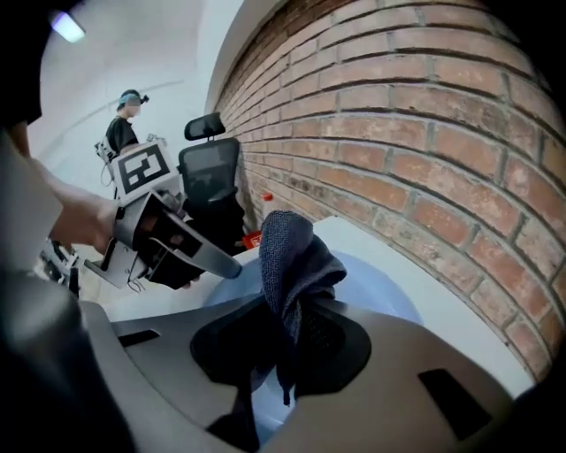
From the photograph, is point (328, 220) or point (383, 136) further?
point (328, 220)

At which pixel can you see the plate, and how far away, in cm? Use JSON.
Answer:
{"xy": [388, 305], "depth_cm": 13.2}

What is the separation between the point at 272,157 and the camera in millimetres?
519

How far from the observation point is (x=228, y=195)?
1.845 feet

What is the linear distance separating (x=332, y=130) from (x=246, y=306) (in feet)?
1.177

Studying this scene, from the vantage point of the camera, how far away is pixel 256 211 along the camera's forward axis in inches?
38.08

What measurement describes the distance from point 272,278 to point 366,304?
146 millimetres

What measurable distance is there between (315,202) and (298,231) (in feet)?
1.077

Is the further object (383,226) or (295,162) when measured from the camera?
(295,162)

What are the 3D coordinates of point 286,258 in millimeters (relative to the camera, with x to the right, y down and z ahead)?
(2, 21, 93)

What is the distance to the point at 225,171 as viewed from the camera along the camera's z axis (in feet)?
2.735

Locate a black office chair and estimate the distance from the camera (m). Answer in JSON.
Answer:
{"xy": [212, 168], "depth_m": 0.831}

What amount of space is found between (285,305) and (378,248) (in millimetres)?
248

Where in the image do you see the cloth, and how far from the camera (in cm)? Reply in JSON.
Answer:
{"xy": [287, 252], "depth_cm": 9.3}

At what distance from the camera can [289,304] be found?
85 mm

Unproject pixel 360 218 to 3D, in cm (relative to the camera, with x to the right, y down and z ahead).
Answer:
(17.9, -2.4, 28.4)

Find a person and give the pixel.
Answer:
(124, 124)

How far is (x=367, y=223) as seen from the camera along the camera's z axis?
0.892ft

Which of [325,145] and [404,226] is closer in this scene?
[404,226]

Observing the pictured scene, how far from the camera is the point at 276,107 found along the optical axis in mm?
381

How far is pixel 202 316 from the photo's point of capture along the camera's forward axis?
58mm
